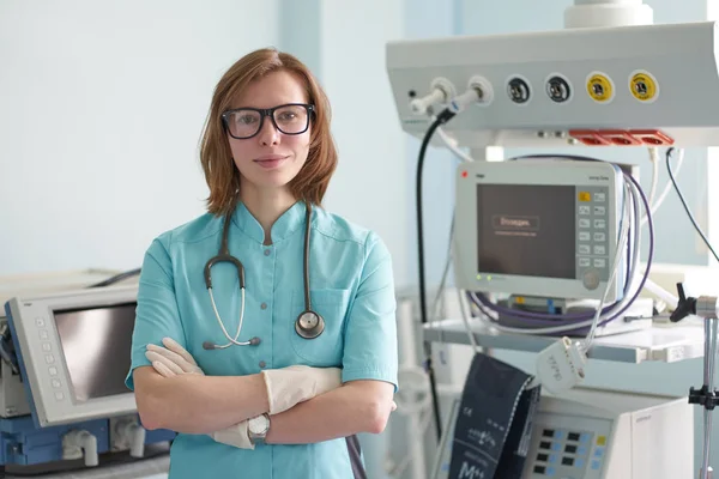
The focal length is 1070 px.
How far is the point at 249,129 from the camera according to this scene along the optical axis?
5.25 ft

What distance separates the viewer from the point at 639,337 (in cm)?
212

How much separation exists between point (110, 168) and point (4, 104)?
0.34m

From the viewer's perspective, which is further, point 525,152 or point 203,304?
point 525,152

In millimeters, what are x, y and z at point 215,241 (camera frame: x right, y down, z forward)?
(-224, 3, 1665)

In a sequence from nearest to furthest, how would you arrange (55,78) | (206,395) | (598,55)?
1. (206,395)
2. (598,55)
3. (55,78)

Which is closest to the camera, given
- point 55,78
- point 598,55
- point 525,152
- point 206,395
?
point 206,395

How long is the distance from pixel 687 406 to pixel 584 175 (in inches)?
23.1

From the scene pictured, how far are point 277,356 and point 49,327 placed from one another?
0.62 meters

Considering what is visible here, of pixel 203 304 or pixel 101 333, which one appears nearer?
pixel 203 304

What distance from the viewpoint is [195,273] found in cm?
164

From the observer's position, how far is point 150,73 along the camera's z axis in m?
2.89

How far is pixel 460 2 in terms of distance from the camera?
3.46 meters

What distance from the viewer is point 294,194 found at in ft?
5.56

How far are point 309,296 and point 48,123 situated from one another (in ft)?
4.29

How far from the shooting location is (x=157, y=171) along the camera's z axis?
9.56ft

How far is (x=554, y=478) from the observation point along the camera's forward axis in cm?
214

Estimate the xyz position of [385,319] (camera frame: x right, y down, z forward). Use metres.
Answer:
(0.04, 0.12, 1.64)

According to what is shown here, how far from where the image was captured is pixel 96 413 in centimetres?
201

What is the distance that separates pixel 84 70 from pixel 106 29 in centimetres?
13

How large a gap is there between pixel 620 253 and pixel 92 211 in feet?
4.56

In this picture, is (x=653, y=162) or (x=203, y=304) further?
(x=653, y=162)

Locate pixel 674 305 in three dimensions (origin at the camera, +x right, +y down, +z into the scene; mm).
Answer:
(661, 140, 2252)
